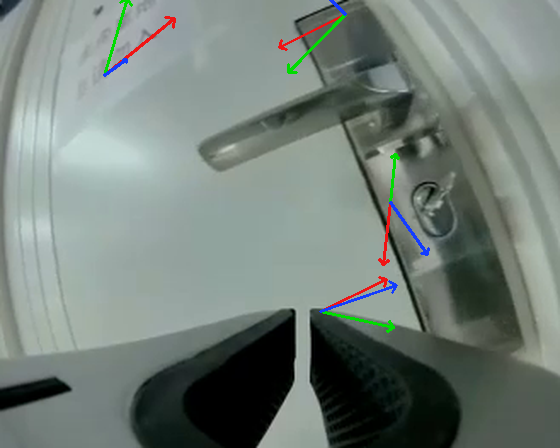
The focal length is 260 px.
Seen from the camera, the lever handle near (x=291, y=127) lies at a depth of 14 centimeters.
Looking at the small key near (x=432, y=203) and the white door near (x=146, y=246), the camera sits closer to the small key.
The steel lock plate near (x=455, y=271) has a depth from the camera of 15 centimeters.
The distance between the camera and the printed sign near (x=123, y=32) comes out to 29 centimeters.
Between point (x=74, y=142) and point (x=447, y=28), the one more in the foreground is point (x=447, y=28).
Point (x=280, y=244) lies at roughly 20 centimeters from the camera.
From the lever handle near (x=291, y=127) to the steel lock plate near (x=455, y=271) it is 14 centimeters.
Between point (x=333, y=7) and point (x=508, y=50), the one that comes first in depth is point (x=508, y=50).
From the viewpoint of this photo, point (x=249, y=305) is 21 centimeters away.
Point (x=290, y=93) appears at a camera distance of 20 centimeters.
